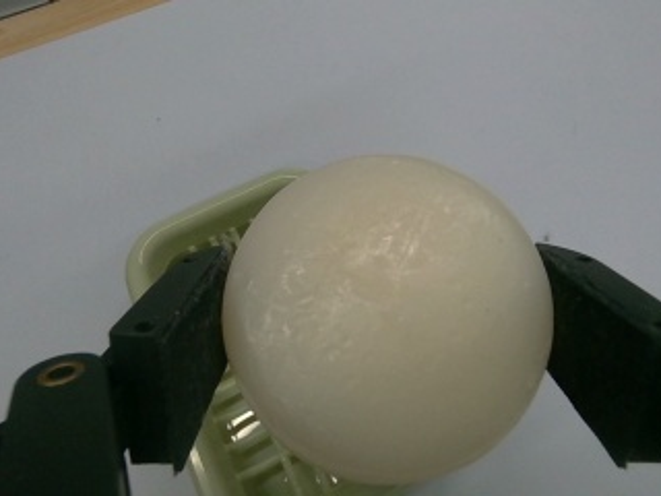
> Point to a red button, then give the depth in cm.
No red button in view
